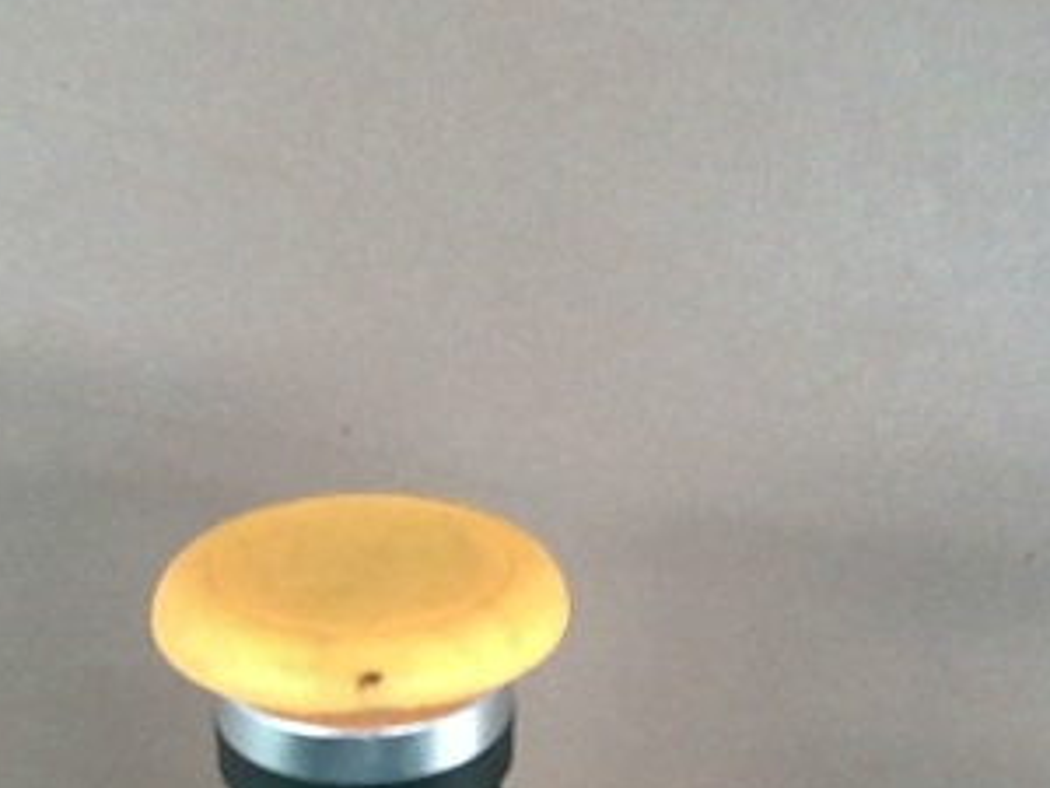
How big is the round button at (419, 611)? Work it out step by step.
True span ~ 3.7 cm
Edges: (155, 611), (568, 611)
Apparent span = 568 - 155 = 413 px
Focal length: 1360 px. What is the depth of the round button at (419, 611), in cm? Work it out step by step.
Distance = focal length * true span / apparent span = 1360 * 3.7 / 413 = 12.2 cm
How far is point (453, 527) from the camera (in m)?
0.132
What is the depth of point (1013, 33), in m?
0.219
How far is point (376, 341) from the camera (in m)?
0.235
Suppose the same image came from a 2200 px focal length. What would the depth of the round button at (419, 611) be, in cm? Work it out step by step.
Distance = focal length * true span / apparent span = 2200 * 3.7 / 413 = 19.7 cm
